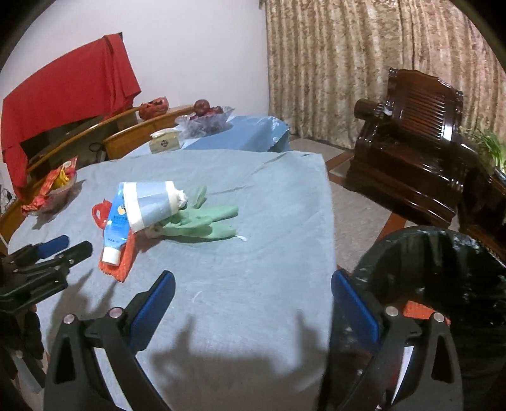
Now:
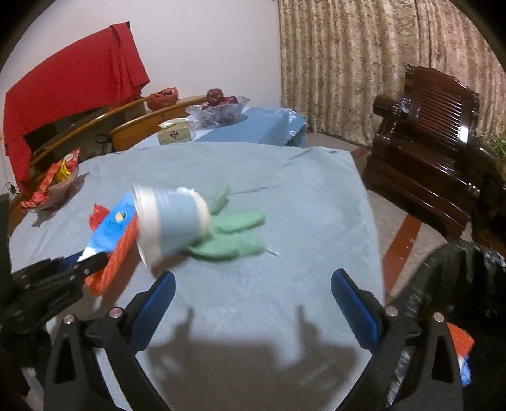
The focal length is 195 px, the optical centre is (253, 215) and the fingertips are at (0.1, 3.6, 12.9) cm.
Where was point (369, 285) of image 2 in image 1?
[321, 260]
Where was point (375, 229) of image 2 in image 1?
[333, 217]
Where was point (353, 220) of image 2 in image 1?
[313, 210]
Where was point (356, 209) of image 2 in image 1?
[317, 201]
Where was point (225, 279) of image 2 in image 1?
[201, 258]
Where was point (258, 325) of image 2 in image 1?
[228, 293]
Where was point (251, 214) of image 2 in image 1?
[225, 207]
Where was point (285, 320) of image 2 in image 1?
[251, 292]
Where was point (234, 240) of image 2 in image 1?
[210, 227]
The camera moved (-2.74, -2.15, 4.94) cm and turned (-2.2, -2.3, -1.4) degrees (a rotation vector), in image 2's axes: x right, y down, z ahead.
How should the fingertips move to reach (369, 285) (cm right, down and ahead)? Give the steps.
Match in image 1: (321, 260)
Lens distortion: too large to triangulate
Depth ≈ 15.1 cm
Right of the camera ≈ 11.0 cm
Down from the camera ≈ 6.6 cm
From the fingertips = (right, down, depth) - fingertips = (11.0, 6.6, 15.1) - (0.1, 3.6, 12.9) = (10.9, 3.0, 2.2) cm
Between the fingers? no
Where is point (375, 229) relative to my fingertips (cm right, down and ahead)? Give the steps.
Match in image 1: (333, 217)
Lens distortion: too large to triangulate
Depth ≈ 20.3 cm
Right of the camera ≈ 15.0 cm
Down from the camera ≈ 1.7 cm
From the fingertips = (right, down, depth) - fingertips = (15.0, 1.7, 20.3) - (0.1, 3.6, 12.9) = (14.9, -1.9, 7.4) cm
Between the fingers? no
